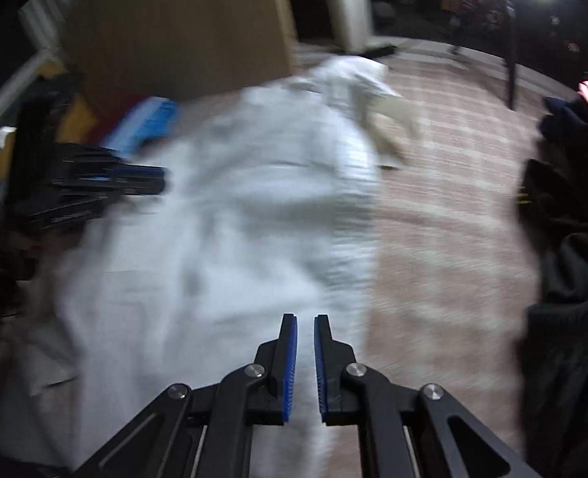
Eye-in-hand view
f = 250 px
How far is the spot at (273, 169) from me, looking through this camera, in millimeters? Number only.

190

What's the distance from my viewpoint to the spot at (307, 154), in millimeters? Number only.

186

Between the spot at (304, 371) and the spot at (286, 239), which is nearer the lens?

spot at (304, 371)

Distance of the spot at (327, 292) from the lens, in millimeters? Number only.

145

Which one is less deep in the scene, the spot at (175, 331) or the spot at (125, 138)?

spot at (175, 331)

